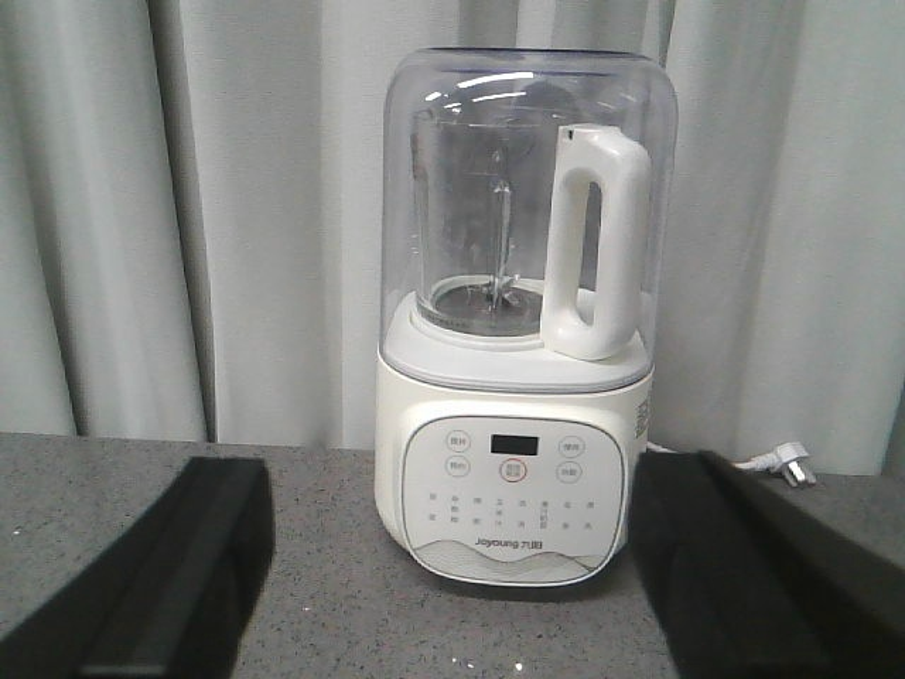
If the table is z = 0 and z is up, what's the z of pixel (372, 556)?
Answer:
Approximately 0.000 m
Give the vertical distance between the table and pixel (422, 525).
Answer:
Approximately 0.065 m
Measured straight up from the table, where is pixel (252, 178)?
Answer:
Approximately 0.260 m
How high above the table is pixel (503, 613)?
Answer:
Approximately 0.000 m
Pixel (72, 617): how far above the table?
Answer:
Approximately 0.316 m
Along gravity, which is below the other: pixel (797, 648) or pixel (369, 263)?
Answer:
Pixel (369, 263)
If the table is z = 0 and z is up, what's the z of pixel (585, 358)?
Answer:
Approximately 0.174 m
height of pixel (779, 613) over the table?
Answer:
Approximately 0.319 m
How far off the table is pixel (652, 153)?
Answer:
Approximately 0.307 m
